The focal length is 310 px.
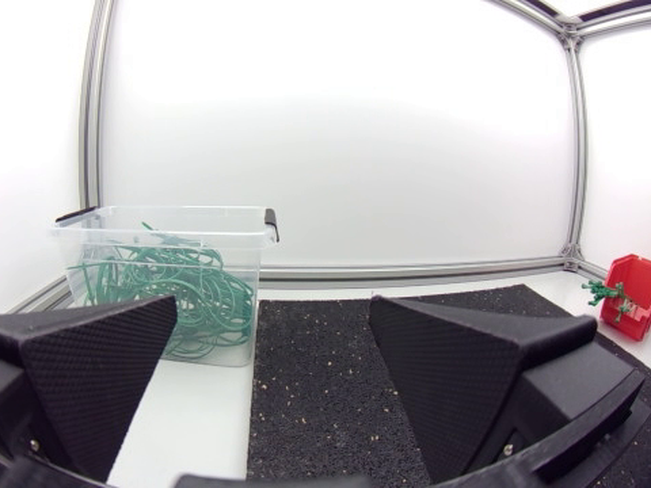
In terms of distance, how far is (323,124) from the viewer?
1.916ft

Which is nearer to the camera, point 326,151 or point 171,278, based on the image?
point 171,278

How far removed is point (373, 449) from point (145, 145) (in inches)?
25.13

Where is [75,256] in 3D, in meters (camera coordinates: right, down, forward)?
(-0.284, 0.021, 0.268)

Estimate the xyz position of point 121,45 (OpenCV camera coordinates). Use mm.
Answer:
(-424, -431, 450)

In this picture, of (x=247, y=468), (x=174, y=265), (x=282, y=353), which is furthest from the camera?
(x=282, y=353)

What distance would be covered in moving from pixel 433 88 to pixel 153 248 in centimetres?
64.0

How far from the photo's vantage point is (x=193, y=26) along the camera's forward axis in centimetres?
47.5

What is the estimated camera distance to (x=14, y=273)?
0.285 m

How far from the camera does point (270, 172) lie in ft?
1.941

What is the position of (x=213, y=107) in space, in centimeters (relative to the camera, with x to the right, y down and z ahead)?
(-21.5, -27.0, 53.5)

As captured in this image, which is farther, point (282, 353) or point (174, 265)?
point (282, 353)

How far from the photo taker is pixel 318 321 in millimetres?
458

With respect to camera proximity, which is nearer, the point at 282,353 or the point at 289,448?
the point at 289,448

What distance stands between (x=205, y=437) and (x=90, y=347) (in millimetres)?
253

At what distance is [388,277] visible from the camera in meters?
0.649

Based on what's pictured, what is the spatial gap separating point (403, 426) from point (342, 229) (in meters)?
0.445

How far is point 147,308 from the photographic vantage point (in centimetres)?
6.9

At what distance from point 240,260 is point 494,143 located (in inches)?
27.00

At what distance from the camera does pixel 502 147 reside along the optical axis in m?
0.672

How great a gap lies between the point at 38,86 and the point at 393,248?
0.777 meters

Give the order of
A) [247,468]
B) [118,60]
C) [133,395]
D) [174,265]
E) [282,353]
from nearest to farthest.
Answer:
[133,395] → [247,468] → [174,265] → [282,353] → [118,60]

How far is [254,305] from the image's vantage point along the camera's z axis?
0.325m
